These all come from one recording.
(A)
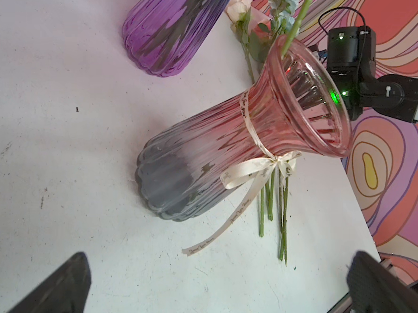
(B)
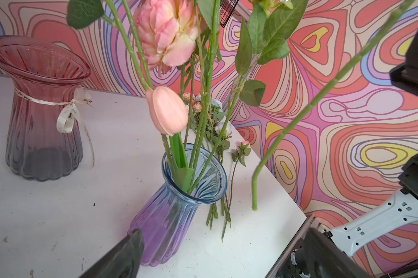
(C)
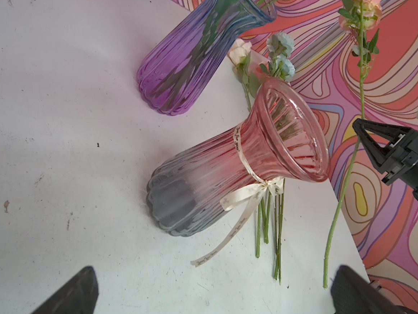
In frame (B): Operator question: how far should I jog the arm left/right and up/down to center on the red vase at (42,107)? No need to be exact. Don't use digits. Twenty-six centimetres left, three centimetres up.
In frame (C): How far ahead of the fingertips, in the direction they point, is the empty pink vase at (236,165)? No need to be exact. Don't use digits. Thirteen centimetres.
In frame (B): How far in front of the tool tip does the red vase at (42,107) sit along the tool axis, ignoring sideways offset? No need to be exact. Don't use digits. Eighteen centimetres.
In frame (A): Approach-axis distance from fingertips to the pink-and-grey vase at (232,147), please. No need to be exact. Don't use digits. Thirteen centimetres.
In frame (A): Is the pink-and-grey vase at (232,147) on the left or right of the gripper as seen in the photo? Right.
